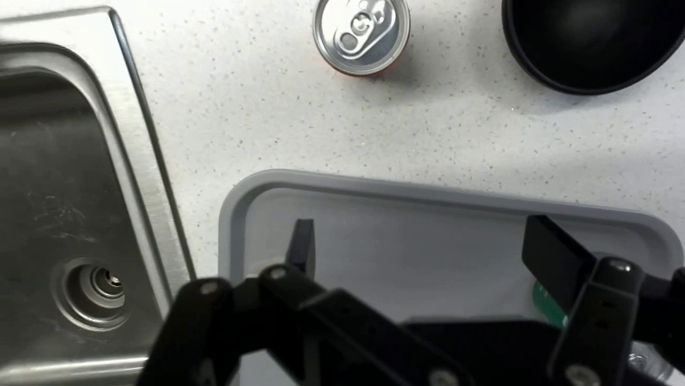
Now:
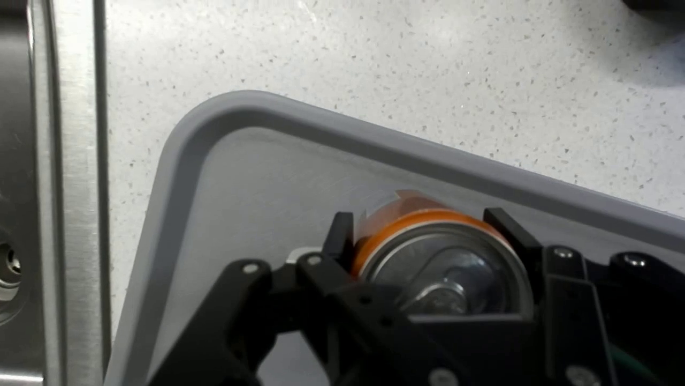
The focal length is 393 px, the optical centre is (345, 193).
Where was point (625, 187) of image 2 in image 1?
[535, 185]
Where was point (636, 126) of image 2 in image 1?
[537, 142]
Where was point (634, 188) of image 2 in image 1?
[542, 184]
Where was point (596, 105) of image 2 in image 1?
[507, 133]
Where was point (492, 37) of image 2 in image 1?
[426, 99]
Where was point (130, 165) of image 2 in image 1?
[197, 225]
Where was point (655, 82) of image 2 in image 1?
[548, 110]
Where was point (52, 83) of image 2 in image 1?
[133, 182]
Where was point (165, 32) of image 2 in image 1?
[199, 135]
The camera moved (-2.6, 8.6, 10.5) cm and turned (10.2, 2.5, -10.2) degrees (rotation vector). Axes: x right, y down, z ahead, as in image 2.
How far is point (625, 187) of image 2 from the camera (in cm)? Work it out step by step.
Same point in image 1: (535, 185)
Lens distortion: small
Corrected for the turn = (535, 185) rotated by (-10.2, -2.5, 10.2) degrees = (510, 287)
Shift in x = 510 - 625 = -115 px
Pixels from centre = 510 - 345 = 165 px
Depth = (focal length * move right - pixels from centre * move ahead) / shift = (393 * (-2.6) - 165 * 10.5) / (-115) = (-1021.8 - 1732.5) / (-115) = -2754.3 / (-115) = 24.0 cm
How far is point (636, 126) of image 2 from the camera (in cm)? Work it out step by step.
Same point in image 1: (537, 142)
Lens distortion: small
Corrected for the turn = (537, 142) rotated by (-10.2, -2.5, 10.2) degrees = (516, 245)
Shift in x = 516 - 636 = -120 px
Pixels from centre = 516 - 345 = 171 px
Depth = (focal length * move right - pixels from centre * move ahead) / shift = (393 * (-2.6) - 171 * 10.5) / (-120) = (-1021.8 - 1795.5) / (-120) = -2817.3 / (-120) = 23.5 cm
